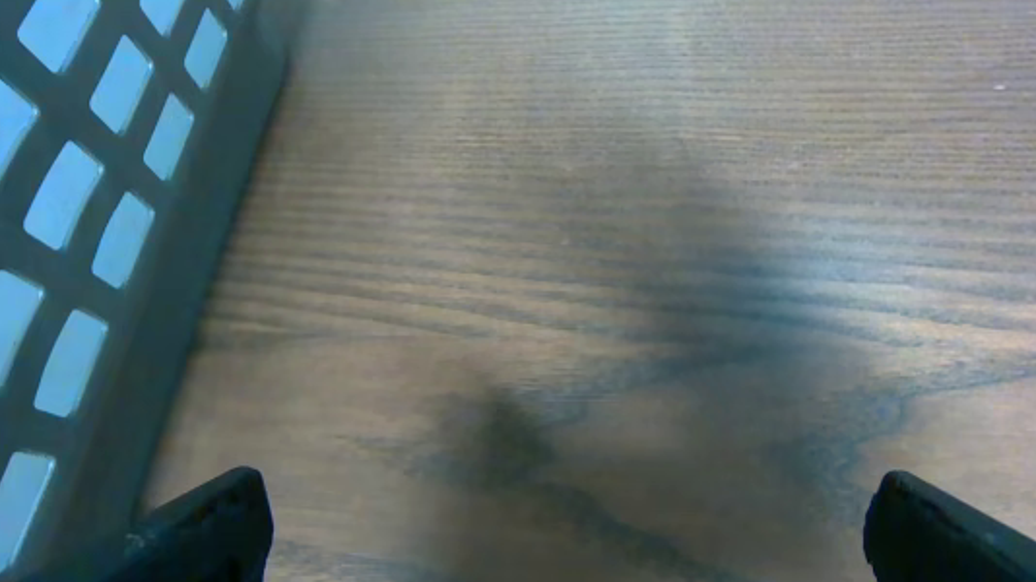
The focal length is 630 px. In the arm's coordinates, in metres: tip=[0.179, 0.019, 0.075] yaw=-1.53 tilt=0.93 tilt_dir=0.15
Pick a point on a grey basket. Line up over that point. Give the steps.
Grey basket: at (113, 61)
Spot straight below the gripper: (598, 546)
Offset right in the picture ≈ -0.120 m
Offset up in the picture ≈ 0.111 m
Picture right, in the arm's axes = (cos(yaw), sin(yaw)) = (cos(-1.53), sin(-1.53)) = (0.041, -0.999)
Picture up, in the arm's axes = (-sin(yaw), cos(yaw)) = (0.999, 0.041)
Move = offset right × picture right + offset up × picture up = -0.120 × (0.041, -0.999) + 0.111 × (0.999, 0.041) = (0.106, 0.124) m
Goal = tip + move = (0.179, 0.019) + (0.106, 0.124) = (0.285, 0.143) m
Length of the move = √(0.106² + 0.124²) = 0.163 m
Lined up before the move (within 0.02 m)? 0.163 ≥ 0.02, so no
